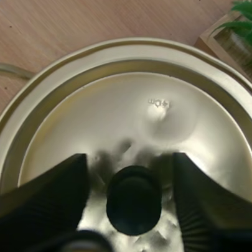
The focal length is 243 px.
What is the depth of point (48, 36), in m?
0.214
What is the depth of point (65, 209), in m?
0.093
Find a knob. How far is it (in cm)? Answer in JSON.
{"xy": [134, 200], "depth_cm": 9.6}
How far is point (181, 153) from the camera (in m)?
0.116
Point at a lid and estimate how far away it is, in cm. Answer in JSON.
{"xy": [158, 110], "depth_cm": 13.6}
